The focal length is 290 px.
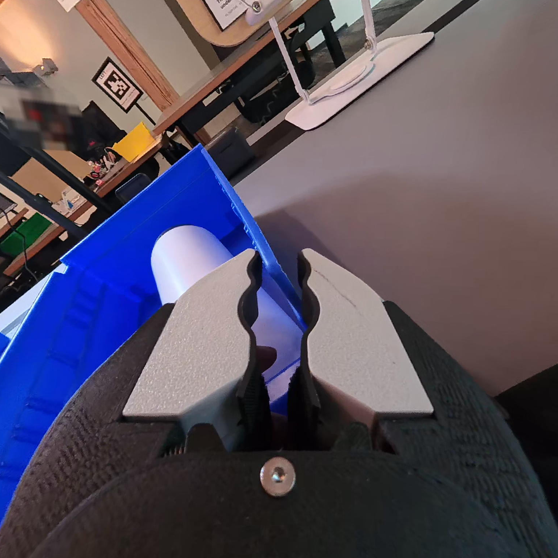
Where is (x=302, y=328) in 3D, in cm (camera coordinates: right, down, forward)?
(1.2, 2.5, 15.2)

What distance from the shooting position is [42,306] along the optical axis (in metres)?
0.273

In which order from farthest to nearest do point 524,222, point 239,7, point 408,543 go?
1. point 239,7
2. point 524,222
3. point 408,543

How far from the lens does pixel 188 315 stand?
0.292 feet

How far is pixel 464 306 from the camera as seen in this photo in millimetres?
163

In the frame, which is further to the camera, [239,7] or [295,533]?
[239,7]

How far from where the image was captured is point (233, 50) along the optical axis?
6.677ft

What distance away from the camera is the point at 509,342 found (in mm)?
141

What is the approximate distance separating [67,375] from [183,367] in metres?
0.239

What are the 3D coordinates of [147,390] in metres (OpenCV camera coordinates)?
(-0.030, 0.026, 0.068)

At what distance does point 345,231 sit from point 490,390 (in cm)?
16.0

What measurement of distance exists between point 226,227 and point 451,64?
1.086 ft

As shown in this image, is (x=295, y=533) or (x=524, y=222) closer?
(x=295, y=533)

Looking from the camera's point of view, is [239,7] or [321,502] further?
[239,7]

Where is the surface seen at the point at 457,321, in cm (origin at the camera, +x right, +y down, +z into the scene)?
(9.8, 2.3, 16.0)

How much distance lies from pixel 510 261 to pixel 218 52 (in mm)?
2511

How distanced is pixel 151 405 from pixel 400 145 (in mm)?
320

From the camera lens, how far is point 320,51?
3952mm

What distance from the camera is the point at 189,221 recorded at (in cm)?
36.1

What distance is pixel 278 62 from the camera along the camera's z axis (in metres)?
1.507

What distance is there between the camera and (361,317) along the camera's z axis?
0.088m

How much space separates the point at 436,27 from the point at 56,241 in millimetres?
2131

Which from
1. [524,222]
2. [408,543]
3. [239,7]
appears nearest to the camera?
[408,543]
